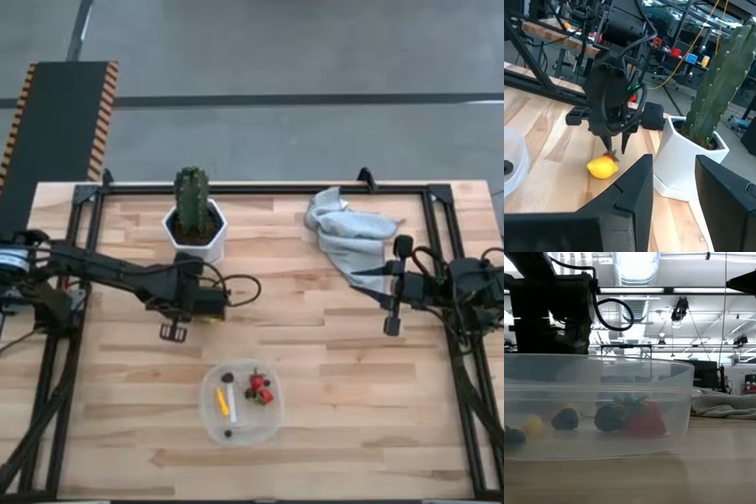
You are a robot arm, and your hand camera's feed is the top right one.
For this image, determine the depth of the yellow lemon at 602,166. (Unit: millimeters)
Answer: about 432 millimeters
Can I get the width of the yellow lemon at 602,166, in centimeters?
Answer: about 4.7 centimeters
